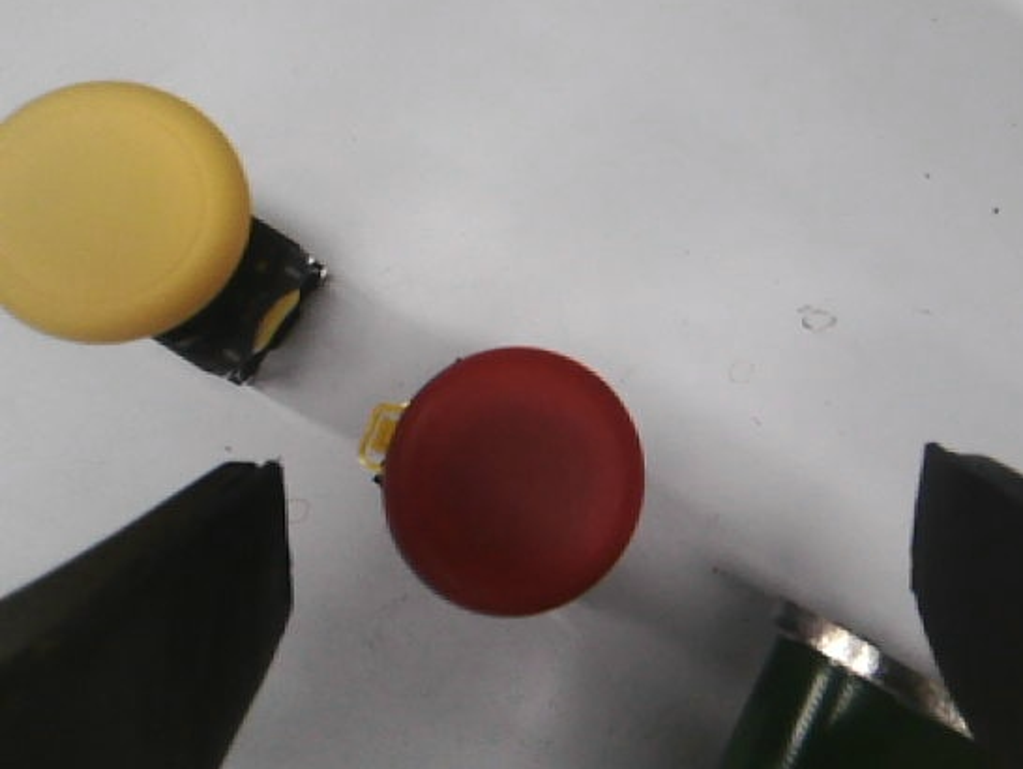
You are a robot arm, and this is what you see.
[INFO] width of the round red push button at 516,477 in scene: 3.9 cm
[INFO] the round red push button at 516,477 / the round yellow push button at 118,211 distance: 6.8 cm
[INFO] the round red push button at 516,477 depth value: 13.4 cm
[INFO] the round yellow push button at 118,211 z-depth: 13.2 cm
